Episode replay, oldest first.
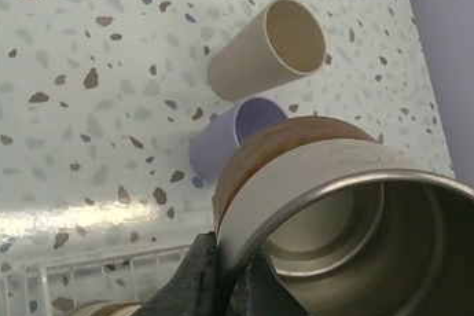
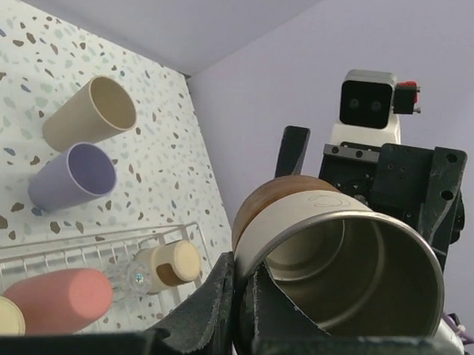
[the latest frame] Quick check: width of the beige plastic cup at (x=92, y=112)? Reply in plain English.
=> Around 75 millimeters across.
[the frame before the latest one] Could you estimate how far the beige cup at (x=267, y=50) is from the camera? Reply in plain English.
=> I'd estimate 537 millimeters.
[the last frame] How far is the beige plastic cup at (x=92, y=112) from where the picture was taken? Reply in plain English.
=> It's about 489 millimeters away.
